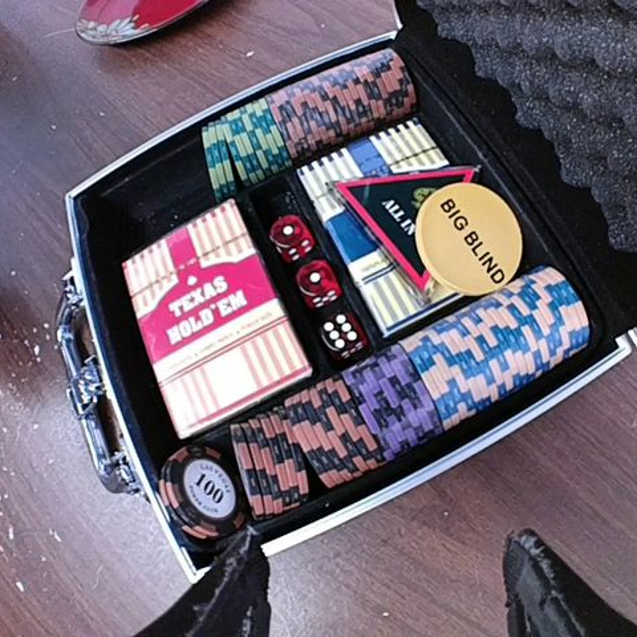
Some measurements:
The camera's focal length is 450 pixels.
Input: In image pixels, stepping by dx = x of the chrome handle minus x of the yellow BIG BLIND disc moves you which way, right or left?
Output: left
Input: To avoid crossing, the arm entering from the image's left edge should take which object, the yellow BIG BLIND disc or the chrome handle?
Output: the chrome handle
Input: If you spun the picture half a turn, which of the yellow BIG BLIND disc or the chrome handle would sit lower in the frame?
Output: the yellow BIG BLIND disc
